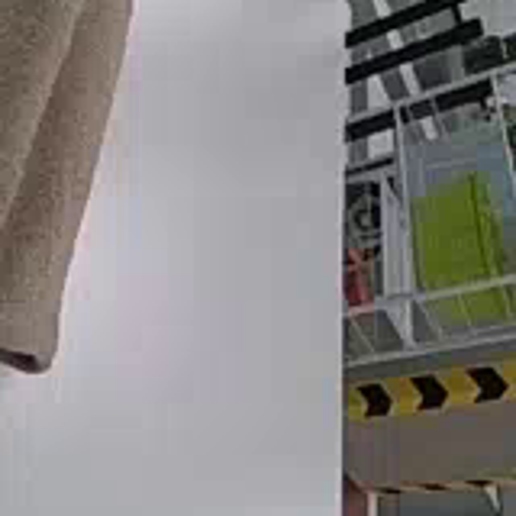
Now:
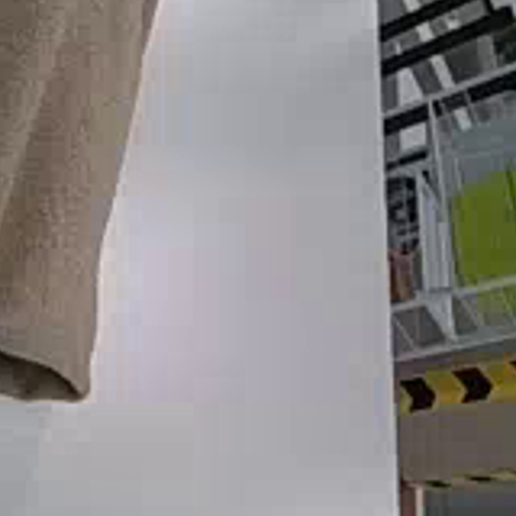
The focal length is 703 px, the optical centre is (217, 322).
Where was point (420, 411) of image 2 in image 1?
[376, 417]
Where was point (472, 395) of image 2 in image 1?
[427, 402]
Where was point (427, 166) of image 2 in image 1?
[392, 172]
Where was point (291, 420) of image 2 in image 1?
[230, 407]
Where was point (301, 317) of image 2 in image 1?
[247, 300]
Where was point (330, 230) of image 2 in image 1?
[283, 215]
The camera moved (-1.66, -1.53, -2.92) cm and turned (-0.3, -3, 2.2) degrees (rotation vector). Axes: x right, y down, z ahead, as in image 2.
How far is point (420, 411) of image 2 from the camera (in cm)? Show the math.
In image 1: (376, 417)
Lens distortion: small
Corrected for the turn = (376, 417) rotated by (0.3, 3, -2.2) degrees = (419, 408)
Disparity in y = 408 − 411 = -3 px, too small to triangulate
Estimated depth ≈ 253.5 cm
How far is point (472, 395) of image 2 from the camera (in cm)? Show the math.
In image 1: (427, 402)
Lens distortion: small
Corrected for the turn = (427, 402) rotated by (0.3, 3, -2.2) degrees = (471, 391)
Disparity in y = 391 − 395 = -4 px, too small to triangulate
Estimated depth ≈ 237.4 cm
